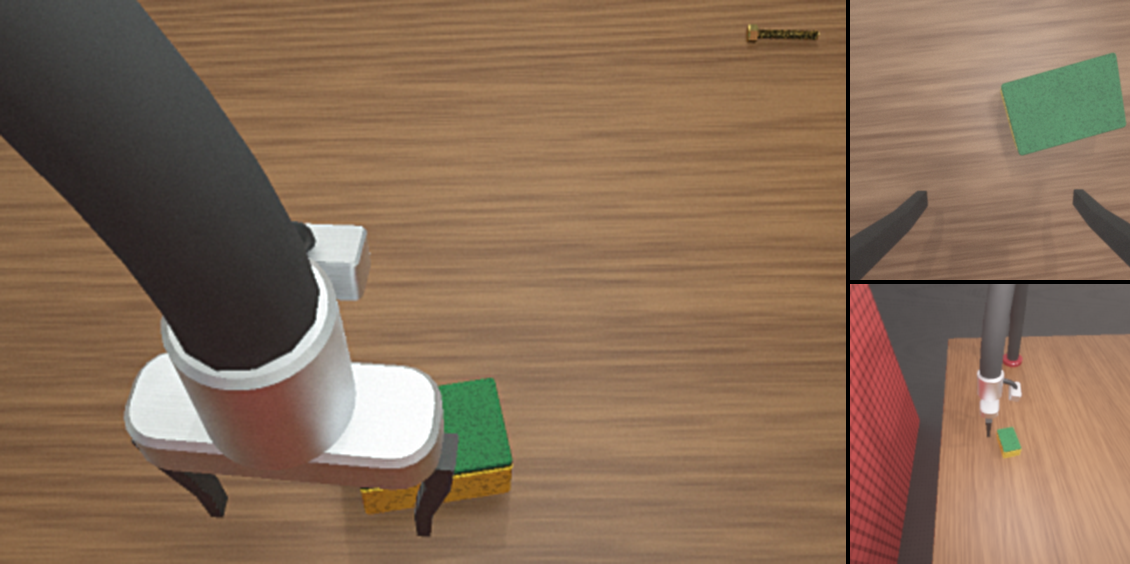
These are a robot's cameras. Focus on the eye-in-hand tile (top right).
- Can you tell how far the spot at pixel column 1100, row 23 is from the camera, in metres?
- 0.15 metres.
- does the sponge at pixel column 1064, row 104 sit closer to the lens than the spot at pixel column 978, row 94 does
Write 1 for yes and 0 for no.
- 1
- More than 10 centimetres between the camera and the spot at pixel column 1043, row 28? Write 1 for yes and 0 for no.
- 1
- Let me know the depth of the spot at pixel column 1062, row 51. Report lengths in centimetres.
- Its depth is about 16 centimetres.
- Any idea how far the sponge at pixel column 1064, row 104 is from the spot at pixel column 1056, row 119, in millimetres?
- That's roughly 12 millimetres.
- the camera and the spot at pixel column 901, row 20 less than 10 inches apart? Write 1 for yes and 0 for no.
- 1
